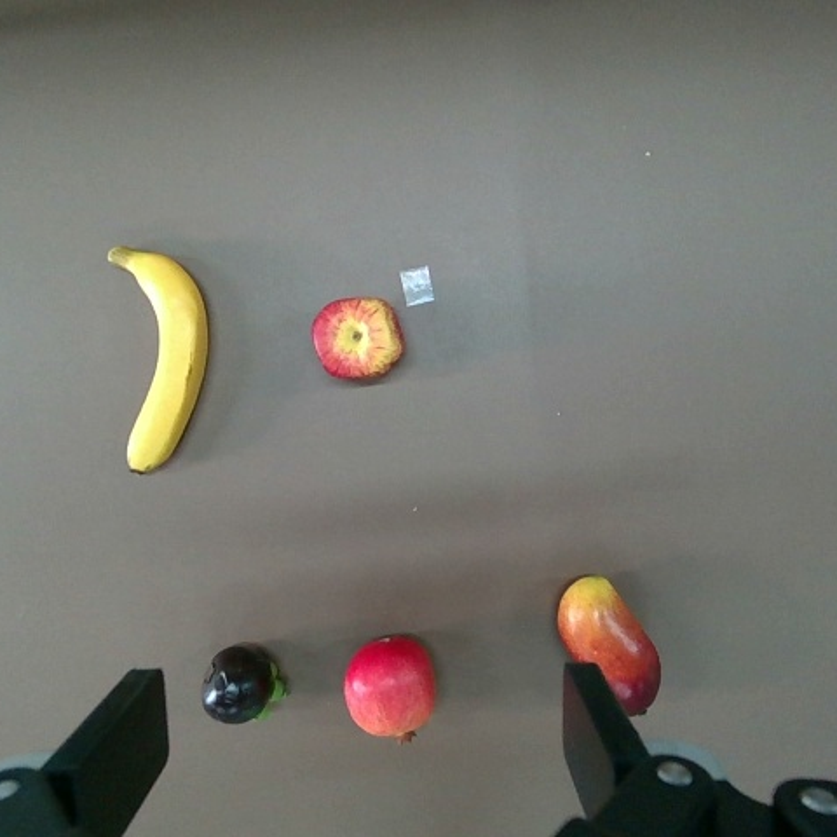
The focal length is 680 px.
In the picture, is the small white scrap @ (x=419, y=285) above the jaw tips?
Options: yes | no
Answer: yes
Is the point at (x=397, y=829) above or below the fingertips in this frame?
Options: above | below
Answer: below
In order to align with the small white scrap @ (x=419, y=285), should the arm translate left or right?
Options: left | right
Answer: right
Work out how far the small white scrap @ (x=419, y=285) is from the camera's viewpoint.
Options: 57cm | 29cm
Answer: 57cm
